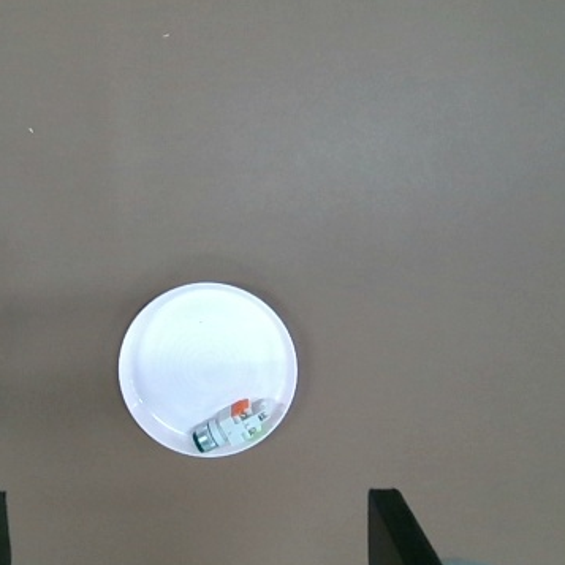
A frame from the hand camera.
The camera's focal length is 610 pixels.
(1) How far into the scene is the pink plate, counting from the camera?
Solution: It's about 25.3 in away.
(2) width of the pink plate?
Solution: Roughly 7.2 in.
